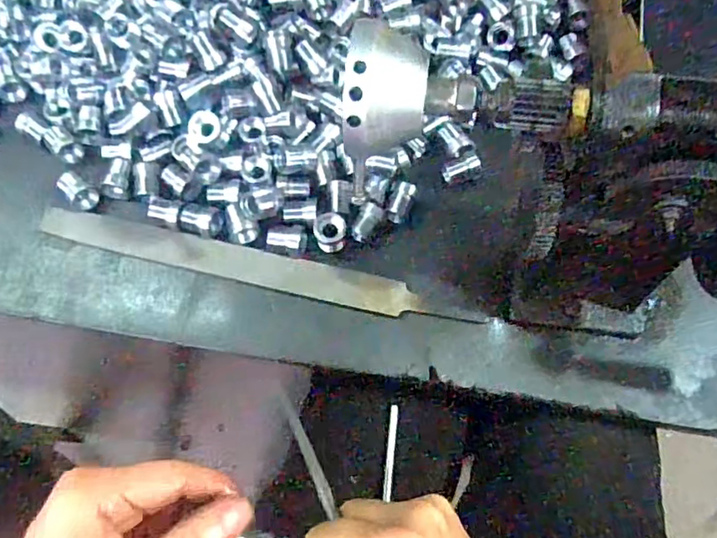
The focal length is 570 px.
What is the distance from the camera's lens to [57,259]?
1.268ft

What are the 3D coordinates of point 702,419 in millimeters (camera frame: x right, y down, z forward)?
(208, 91, 344)

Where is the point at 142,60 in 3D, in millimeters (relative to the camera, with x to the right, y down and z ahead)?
(-154, -149, 405)

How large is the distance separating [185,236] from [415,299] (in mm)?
157

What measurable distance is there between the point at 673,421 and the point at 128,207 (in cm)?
37.8

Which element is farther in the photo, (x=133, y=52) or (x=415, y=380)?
(x=133, y=52)

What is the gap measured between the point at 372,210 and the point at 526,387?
147 mm

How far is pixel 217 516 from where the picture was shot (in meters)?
0.230

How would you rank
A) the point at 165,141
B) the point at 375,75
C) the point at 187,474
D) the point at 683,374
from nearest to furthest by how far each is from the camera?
the point at 375,75
the point at 187,474
the point at 683,374
the point at 165,141

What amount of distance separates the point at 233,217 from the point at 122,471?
0.184 m

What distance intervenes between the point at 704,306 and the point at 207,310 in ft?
1.039

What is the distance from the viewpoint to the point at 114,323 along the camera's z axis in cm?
36.8

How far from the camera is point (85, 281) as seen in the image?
0.380m

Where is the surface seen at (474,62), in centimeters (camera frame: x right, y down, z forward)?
(8.4, -15.0, 41.2)

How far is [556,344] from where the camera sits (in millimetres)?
357

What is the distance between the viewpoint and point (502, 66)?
418 mm

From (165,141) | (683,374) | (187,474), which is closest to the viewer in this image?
(187,474)

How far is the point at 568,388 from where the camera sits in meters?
0.352

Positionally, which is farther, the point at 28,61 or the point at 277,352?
the point at 28,61

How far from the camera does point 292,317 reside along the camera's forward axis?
368 millimetres

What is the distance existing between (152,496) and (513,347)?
0.735 feet

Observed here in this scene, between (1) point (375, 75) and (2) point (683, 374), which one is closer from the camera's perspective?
(1) point (375, 75)

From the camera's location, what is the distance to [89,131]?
40.4 centimetres
